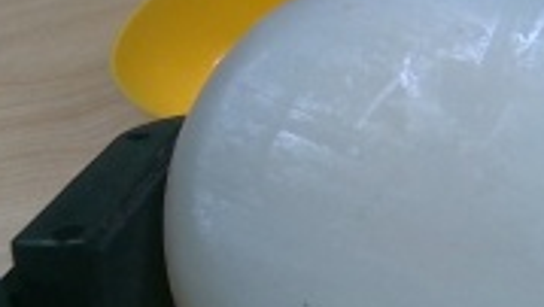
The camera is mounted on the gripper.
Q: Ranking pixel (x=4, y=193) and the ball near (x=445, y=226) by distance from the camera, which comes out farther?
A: pixel (x=4, y=193)
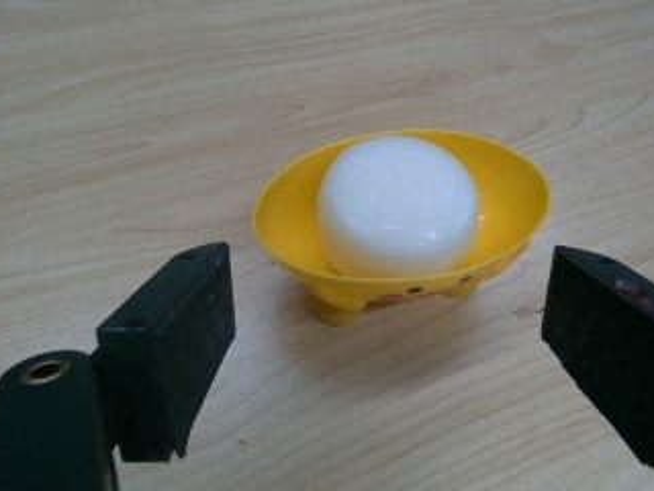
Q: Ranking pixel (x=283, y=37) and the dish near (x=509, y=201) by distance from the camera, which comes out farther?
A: pixel (x=283, y=37)
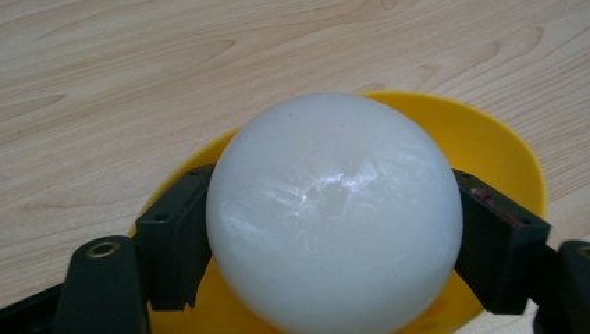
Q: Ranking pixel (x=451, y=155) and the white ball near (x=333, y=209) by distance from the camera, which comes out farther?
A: pixel (x=451, y=155)
